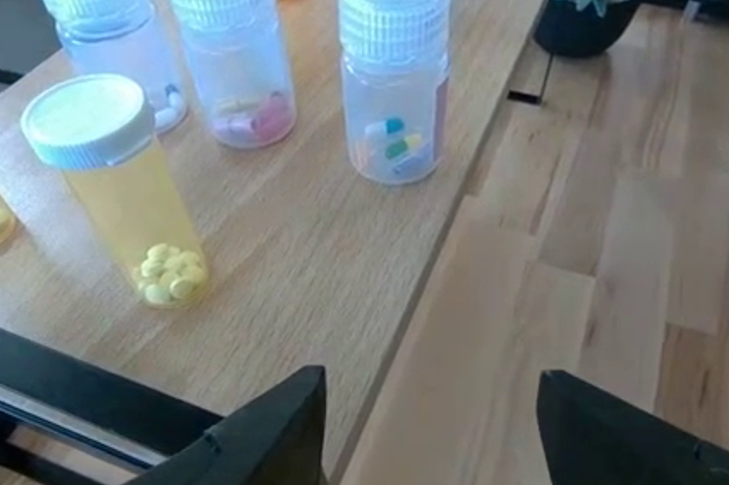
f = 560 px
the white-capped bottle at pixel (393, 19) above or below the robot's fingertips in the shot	Above
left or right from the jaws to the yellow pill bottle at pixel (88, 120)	Left
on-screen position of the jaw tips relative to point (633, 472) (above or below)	Above
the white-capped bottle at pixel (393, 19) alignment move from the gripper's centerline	1.0 centimeters left / 7.6 centimeters up
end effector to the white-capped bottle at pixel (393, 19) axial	7.4 centimeters
